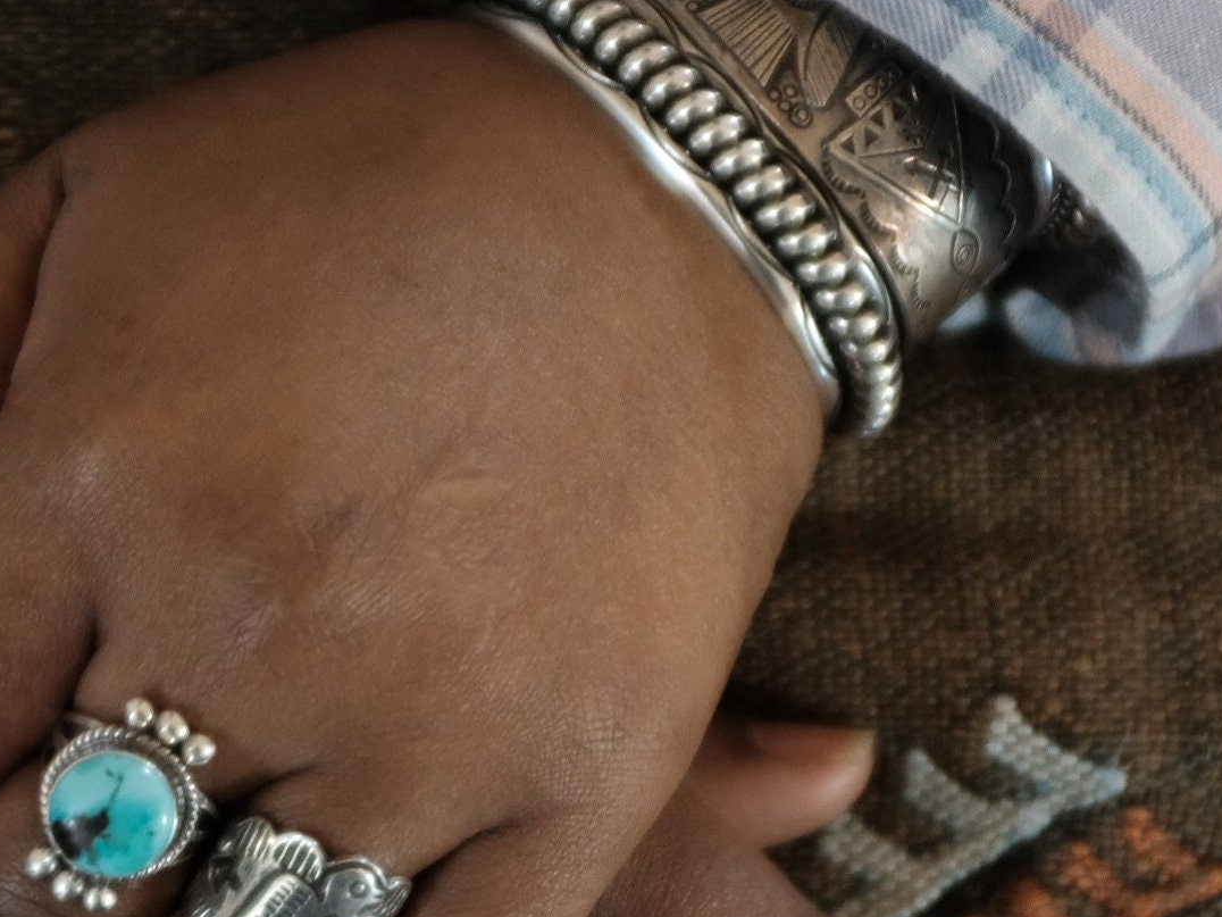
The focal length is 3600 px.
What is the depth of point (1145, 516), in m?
0.562
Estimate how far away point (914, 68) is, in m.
0.511
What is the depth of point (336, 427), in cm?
48.1
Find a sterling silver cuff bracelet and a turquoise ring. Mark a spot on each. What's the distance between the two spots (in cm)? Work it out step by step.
Sterling silver cuff bracelet: at (787, 130), depth ≈ 50.6 cm
Turquoise ring: at (119, 805), depth ≈ 47.3 cm
Difference in the image plane ≈ 13.2 cm
Depth difference = 50.6 - 47.3 = 3.3 cm
Distance = √(difference in the image plane² + depth difference²) = √(13.2² + 3.3²) = 13.6 cm
